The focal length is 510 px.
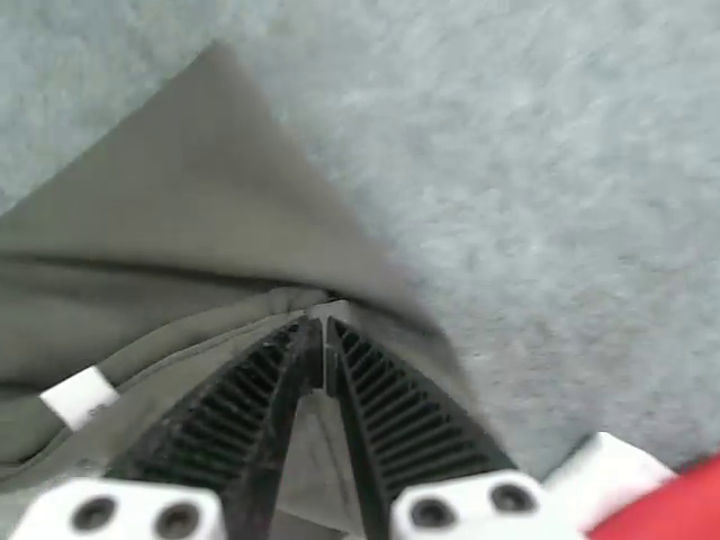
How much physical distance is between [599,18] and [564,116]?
3.4 cm

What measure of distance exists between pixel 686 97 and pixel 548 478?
0.155 metres

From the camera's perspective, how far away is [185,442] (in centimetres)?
8.7

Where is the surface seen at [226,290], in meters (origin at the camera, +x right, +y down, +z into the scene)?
(-0.043, 0.008, 0.172)

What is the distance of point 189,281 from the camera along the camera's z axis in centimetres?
17.0

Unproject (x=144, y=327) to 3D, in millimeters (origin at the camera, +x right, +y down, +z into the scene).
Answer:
(-70, 21, 172)

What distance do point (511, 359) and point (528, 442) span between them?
38mm

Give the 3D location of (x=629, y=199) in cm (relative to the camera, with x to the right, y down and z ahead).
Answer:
(10.1, -2.4, 18.8)

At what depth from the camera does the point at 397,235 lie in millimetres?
183

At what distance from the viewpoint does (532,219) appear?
0.186m

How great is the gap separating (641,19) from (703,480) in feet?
0.577

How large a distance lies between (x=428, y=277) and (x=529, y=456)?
0.089 m

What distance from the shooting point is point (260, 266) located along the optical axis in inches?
6.56

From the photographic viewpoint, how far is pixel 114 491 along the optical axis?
7.4 cm

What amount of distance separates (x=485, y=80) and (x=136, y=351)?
0.148 meters

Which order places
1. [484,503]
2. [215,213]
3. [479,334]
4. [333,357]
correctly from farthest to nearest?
[479,334]
[215,213]
[333,357]
[484,503]

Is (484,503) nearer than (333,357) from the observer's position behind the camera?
Yes

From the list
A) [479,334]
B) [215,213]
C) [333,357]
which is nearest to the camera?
[333,357]

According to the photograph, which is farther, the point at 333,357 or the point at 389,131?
the point at 389,131

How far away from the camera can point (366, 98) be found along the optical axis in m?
0.171

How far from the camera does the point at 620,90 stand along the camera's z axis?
180mm

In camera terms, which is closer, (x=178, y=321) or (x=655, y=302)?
(x=178, y=321)

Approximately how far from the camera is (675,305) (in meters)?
0.201
